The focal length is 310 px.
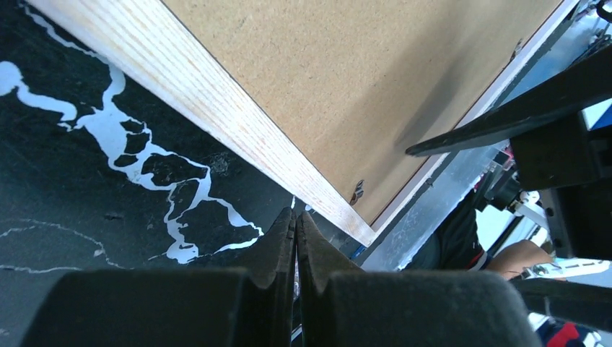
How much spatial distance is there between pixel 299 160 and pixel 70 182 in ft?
0.26

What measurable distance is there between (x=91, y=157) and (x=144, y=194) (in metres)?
0.02

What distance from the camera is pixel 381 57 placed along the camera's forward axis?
0.14 m

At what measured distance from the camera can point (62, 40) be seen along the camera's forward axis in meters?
0.07

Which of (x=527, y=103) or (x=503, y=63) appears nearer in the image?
(x=527, y=103)

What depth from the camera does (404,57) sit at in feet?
0.50

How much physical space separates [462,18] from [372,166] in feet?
0.33

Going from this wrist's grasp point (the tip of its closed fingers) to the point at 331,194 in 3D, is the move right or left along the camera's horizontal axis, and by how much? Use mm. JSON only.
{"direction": "right", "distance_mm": 20}

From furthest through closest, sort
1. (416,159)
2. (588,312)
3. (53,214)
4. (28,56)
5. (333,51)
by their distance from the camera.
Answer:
1. (416,159)
2. (588,312)
3. (333,51)
4. (53,214)
5. (28,56)

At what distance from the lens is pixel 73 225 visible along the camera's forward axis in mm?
96

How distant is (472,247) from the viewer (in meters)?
1.04

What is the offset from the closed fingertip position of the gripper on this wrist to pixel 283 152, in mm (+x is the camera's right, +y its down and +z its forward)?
(-4, -27, -28)

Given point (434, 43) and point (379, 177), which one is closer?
point (434, 43)

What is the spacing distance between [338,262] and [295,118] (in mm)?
59

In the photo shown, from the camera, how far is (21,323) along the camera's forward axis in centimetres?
10.3

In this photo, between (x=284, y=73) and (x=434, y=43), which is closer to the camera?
(x=284, y=73)

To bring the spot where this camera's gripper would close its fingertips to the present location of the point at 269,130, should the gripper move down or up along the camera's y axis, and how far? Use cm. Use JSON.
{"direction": "up", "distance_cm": 3.4}

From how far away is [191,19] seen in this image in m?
0.07

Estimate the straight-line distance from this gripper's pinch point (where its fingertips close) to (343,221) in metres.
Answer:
0.06

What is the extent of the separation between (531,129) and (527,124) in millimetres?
19

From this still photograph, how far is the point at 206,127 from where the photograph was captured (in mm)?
86

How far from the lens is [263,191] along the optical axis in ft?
0.51

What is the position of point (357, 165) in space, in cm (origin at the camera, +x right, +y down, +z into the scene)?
(3.4, -0.7, 18.7)

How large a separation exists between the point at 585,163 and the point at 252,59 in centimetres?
19.1

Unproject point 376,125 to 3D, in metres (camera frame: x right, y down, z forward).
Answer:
(0.043, -0.029, 0.175)

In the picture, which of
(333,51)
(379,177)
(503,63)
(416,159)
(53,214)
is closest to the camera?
(53,214)

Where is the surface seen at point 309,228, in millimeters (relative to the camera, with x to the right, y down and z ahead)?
(3, 19, 114)
